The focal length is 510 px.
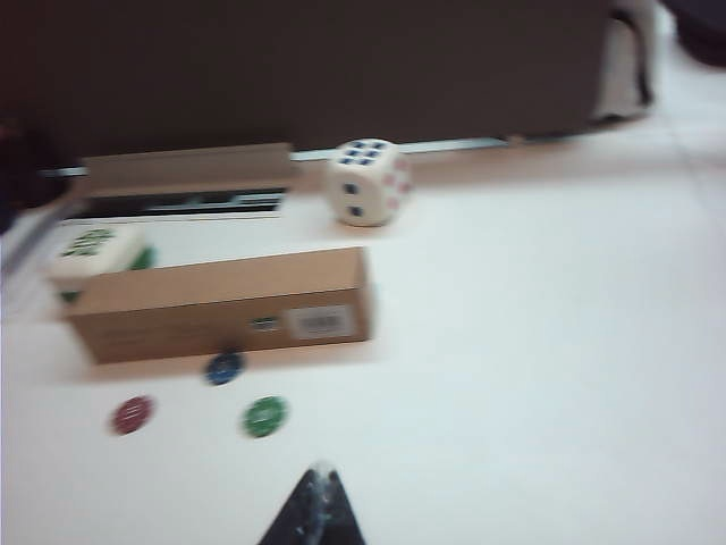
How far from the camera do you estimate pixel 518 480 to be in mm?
367

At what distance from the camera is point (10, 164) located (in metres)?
0.82

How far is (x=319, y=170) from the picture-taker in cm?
78.2

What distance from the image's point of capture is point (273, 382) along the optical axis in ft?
1.56

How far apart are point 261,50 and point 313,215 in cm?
23.2

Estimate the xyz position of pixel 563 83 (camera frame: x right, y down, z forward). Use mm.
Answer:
(246, -238, 659)

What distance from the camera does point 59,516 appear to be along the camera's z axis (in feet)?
1.34

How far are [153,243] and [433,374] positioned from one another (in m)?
0.45

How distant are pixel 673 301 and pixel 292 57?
540 mm

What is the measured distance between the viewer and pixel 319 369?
47.7 centimetres

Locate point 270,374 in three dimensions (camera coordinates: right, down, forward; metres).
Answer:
(-0.093, 0.097, 0.484)

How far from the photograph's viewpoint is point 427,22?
2.077 ft

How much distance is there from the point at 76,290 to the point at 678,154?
73.9cm

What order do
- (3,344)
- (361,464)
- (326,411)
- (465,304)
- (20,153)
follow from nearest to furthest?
(361,464) < (326,411) < (465,304) < (3,344) < (20,153)

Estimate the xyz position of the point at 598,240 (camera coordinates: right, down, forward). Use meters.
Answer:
(0.243, -0.033, 0.551)

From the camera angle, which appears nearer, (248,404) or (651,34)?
(248,404)

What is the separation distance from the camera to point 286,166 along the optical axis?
766 millimetres

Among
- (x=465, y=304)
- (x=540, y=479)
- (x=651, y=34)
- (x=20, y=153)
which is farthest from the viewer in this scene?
(x=20, y=153)

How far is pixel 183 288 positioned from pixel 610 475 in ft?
1.29

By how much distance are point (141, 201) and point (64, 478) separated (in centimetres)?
47.7

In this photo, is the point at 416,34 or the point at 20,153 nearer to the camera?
the point at 416,34

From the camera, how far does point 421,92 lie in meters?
0.70

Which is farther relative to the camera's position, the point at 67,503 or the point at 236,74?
the point at 236,74
